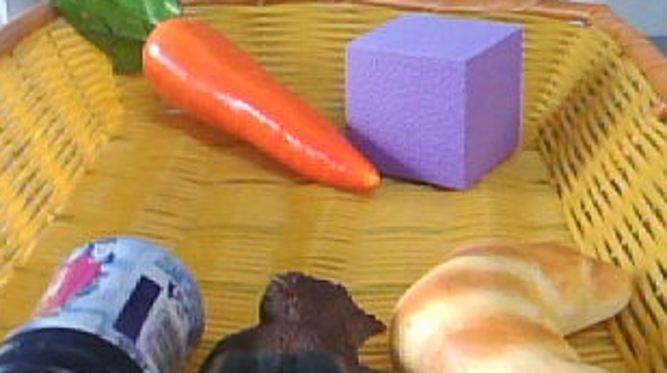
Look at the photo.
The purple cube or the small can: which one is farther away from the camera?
purple cube
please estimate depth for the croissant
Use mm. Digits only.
293
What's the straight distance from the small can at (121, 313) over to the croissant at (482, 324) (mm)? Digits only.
98
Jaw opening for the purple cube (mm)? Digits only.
80
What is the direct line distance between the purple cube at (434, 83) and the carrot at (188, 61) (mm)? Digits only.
117
